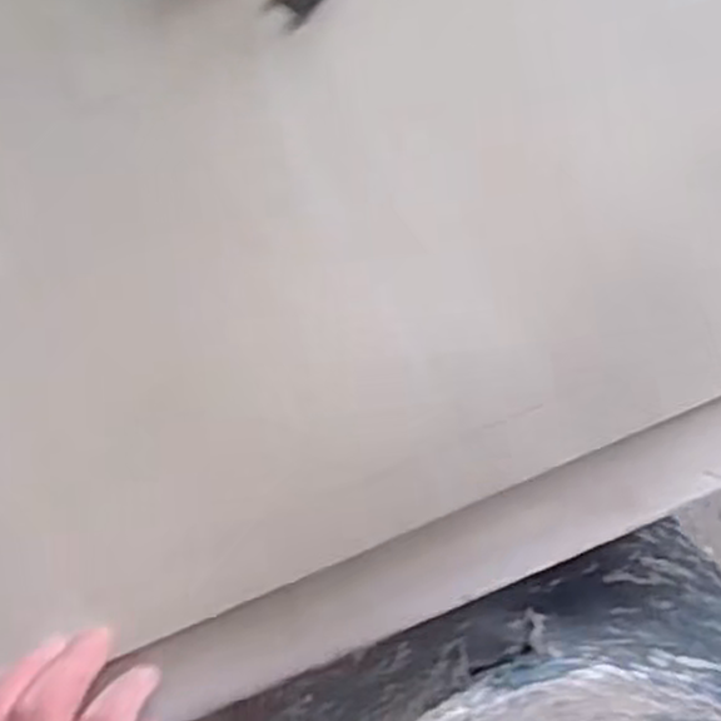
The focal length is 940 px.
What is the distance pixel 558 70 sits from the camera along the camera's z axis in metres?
0.461

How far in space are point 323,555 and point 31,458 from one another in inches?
5.85

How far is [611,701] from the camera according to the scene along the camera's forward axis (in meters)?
0.403

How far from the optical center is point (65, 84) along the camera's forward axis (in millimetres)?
461

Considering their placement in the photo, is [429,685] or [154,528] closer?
[154,528]

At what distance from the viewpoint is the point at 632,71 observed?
46.5cm

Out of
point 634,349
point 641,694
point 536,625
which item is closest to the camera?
point 641,694

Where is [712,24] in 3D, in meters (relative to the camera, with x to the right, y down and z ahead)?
(0.183, -0.175, 0.472)

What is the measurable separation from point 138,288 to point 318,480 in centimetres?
13.0

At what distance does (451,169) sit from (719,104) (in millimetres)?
146

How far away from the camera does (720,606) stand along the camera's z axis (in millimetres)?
608

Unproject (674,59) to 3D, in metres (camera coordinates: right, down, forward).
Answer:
(0.162, -0.155, 0.469)

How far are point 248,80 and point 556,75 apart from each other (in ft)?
0.507

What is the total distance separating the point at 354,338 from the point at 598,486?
14.0 centimetres

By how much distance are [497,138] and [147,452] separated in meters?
0.232

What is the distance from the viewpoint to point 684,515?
53.28 inches

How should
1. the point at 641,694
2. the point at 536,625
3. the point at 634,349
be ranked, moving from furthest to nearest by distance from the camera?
1. the point at 536,625
2. the point at 634,349
3. the point at 641,694

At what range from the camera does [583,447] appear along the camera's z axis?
0.466m

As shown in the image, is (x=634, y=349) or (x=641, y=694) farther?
(x=634, y=349)

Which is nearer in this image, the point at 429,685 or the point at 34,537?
the point at 34,537

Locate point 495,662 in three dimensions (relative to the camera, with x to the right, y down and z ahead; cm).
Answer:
(7.0, 15.4, 50.0)

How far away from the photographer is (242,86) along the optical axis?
1.510 ft

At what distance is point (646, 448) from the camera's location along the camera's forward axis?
0.467 m
